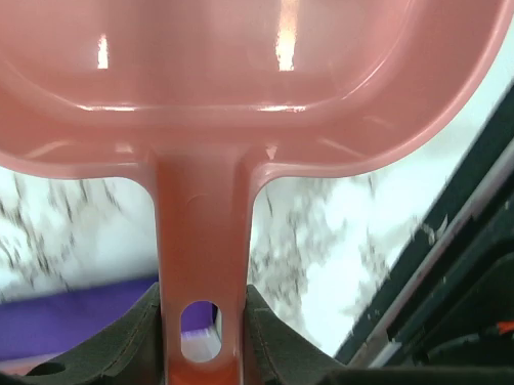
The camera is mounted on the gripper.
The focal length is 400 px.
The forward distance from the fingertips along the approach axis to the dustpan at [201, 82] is 1.4 in.
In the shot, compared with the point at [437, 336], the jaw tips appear higher.
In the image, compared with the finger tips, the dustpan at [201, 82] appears higher.
